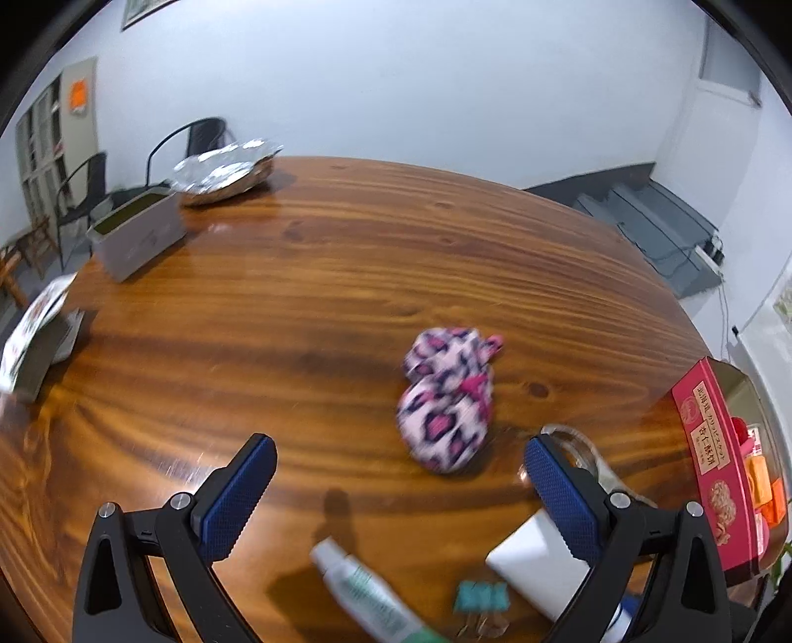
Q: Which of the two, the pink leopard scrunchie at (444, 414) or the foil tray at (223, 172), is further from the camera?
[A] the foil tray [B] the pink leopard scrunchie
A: A
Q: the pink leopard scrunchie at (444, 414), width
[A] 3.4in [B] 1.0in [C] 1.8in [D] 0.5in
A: C
